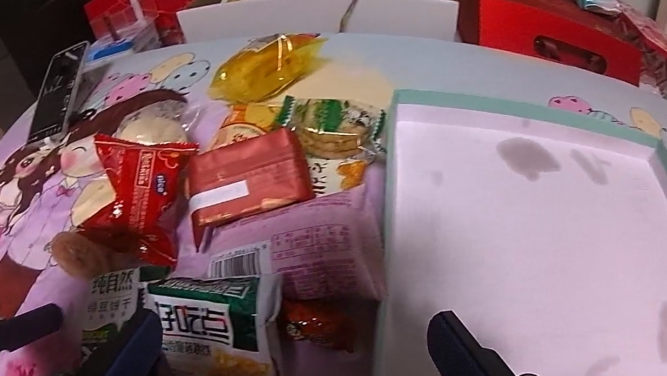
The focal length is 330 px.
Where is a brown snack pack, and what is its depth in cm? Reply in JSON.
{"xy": [260, 174], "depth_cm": 17.5}
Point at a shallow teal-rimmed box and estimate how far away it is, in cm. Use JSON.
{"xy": [458, 101], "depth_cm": 22.3}
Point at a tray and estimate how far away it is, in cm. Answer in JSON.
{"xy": [560, 233], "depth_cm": 16.6}
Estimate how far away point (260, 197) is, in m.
0.175
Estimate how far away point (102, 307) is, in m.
0.167
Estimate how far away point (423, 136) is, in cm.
23.5
